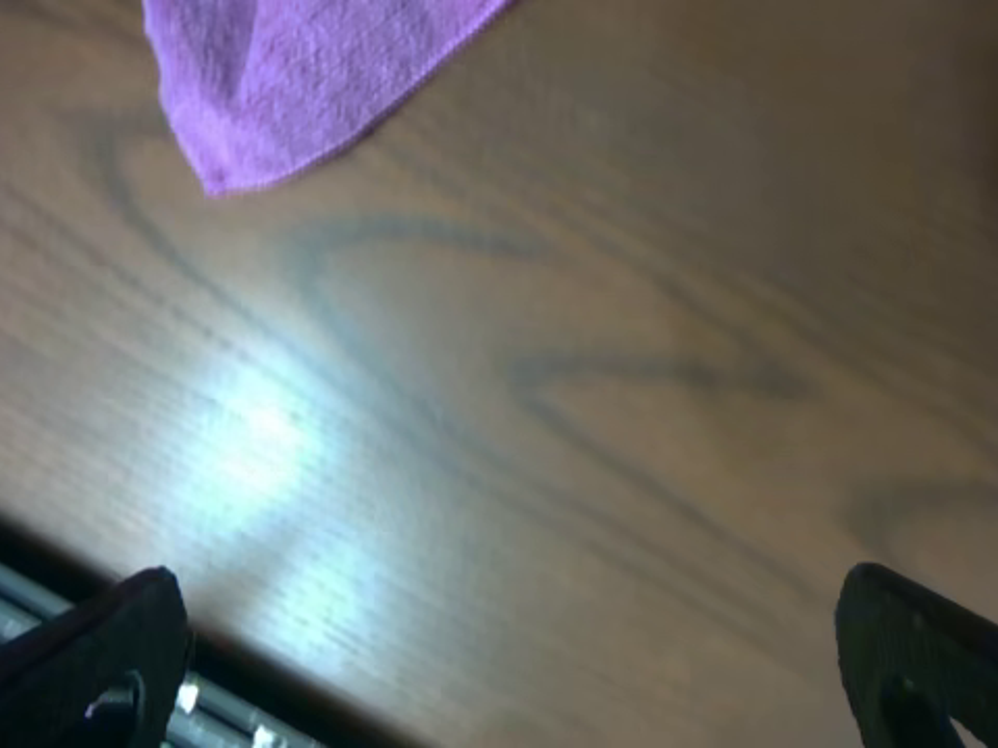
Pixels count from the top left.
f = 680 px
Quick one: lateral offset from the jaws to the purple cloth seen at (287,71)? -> Left by 76 millimetres.
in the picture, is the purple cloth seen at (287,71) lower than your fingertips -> No.
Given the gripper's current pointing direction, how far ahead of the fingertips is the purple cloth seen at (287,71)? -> Roughly 186 millimetres.
